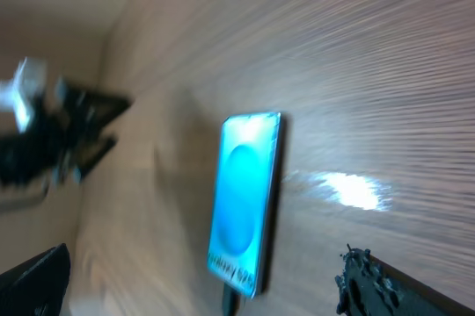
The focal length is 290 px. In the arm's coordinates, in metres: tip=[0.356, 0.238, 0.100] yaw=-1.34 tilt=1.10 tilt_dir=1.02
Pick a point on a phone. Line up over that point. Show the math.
Phone: at (252, 131)
Where the gripper would land: (366, 249)
Error right in the image ≈ -0.077 m
Error up in the image ≈ 0.088 m
Image right, in the arm's axes = (cos(yaw), sin(yaw)) = (cos(-1.34), sin(-1.34)) = (0.229, -0.973)
Image up, in the arm's axes = (-sin(yaw), cos(yaw)) = (0.973, 0.229)
Move = error right × image right + error up × image up = -0.077 × (0.229, -0.973) + 0.088 × (0.973, 0.229) = (0.068, 0.095) m
New position = tip + move = (0.356, 0.238) + (0.068, 0.095) = (0.424, 0.333) m
Length of the move = √(0.068² + 0.095²) = 0.117 m
Lined up already (within 0.02 m)? 0.117 ≥ 0.02, so no
